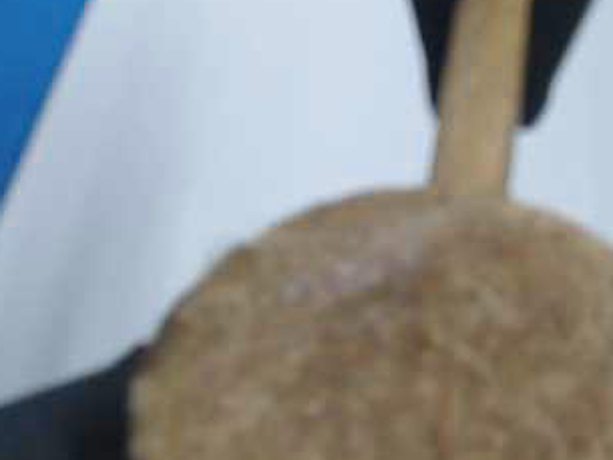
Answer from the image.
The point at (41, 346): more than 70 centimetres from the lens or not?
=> no
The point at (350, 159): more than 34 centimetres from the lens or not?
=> yes
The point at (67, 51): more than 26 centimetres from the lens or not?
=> yes
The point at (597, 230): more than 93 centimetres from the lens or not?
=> no
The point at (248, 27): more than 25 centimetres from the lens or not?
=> yes
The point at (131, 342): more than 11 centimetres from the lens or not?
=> yes
